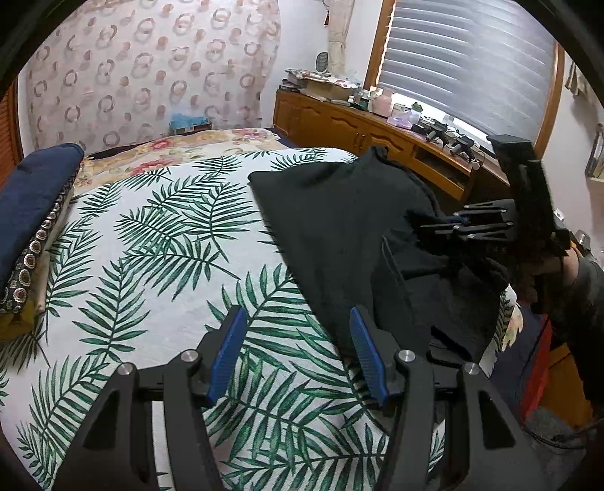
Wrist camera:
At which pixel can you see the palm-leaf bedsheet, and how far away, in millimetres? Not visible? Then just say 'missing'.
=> column 151, row 245, 205 millimeters
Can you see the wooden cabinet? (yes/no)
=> Yes
